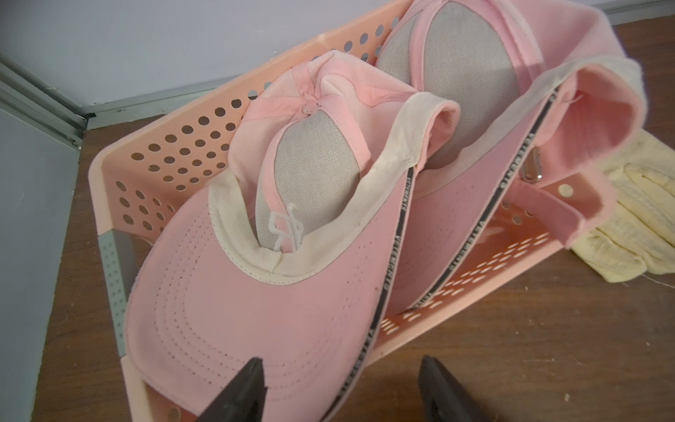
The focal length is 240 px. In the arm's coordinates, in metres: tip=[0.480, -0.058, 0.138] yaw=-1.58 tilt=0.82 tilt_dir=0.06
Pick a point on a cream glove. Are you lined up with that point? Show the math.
Cream glove: at (615, 248)
Where the gripper would land if lowered straight down: (349, 341)
Gap right in the picture ≈ 0.222 m
Gap up in the picture ≈ 0.067 m
Picture right, in the arm's axes = (cos(yaw), sin(yaw)) = (cos(-1.58), sin(-1.58)) = (-0.009, -1.000)
Picture up, in the arm's axes = (-sin(yaw), cos(yaw)) = (1.000, -0.009)
Move = gap right × picture right + gap up × picture up = 0.222 × (-0.009, -1.000) + 0.067 × (1.000, -0.009) = (0.065, -0.223) m
New position = tip + move = (0.480, -0.058) + (0.065, -0.223) = (0.545, -0.281) m
Distance to move = √(0.065² + (-0.223)²) = 0.232 m
Lined up (within 0.02 m)? 0.232 ≥ 0.02, so no
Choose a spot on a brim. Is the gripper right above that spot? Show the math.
Brim: at (207, 318)
Where the gripper would land if lowered straight down: (349, 341)
Gap right in the picture ≈ -0.090 m
Gap up in the picture ≈ 0.017 m
Picture right, in the arm's axes = (cos(yaw), sin(yaw)) = (cos(-1.58), sin(-1.58)) = (-0.009, -1.000)
Picture up, in the arm's axes = (-sin(yaw), cos(yaw)) = (1.000, -0.009)
Move = gap right × picture right + gap up × picture up = -0.090 × (-0.009, -1.000) + 0.017 × (1.000, -0.009) = (0.018, 0.090) m
New position = tip + move = (0.480, -0.058) + (0.018, 0.090) = (0.498, 0.032) m
Distance to move = √(0.018² + 0.090²) = 0.092 m
Lined up (within 0.02 m)? 0.092 ≥ 0.02, so no
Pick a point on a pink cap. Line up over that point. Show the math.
Pink cap: at (277, 292)
Where the gripper would land if lowered straight down: (349, 341)
Gap right in the picture ≈ -0.043 m
Gap up in the picture ≈ 0.032 m
Picture right, in the arm's axes = (cos(yaw), sin(yaw)) = (cos(-1.58), sin(-1.58)) = (-0.009, -1.000)
Picture up, in the arm's axes = (-sin(yaw), cos(yaw)) = (1.000, -0.009)
Move = gap right × picture right + gap up × picture up = -0.043 × (-0.009, -1.000) + 0.032 × (1.000, -0.009) = (0.032, 0.043) m
New position = tip + move = (0.480, -0.058) + (0.032, 0.043) = (0.512, -0.015) m
Distance to move = √(0.032² + 0.043²) = 0.054 m
Lined up before the move (within 0.02 m)? 0.054 ≥ 0.02, so no
